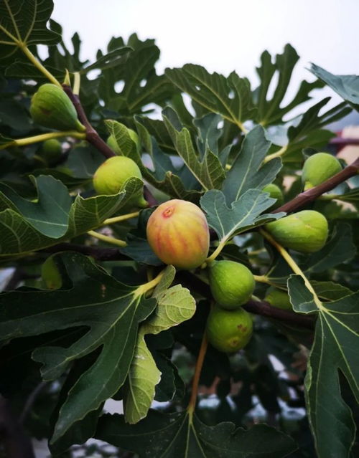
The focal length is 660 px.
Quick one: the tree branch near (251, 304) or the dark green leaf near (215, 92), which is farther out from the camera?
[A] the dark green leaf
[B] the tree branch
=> [A]
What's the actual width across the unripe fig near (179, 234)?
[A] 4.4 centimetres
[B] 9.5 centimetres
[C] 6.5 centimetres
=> [A]
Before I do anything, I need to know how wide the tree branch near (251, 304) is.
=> 1.0 centimetres
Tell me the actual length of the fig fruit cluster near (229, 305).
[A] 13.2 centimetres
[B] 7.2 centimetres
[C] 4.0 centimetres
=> [B]
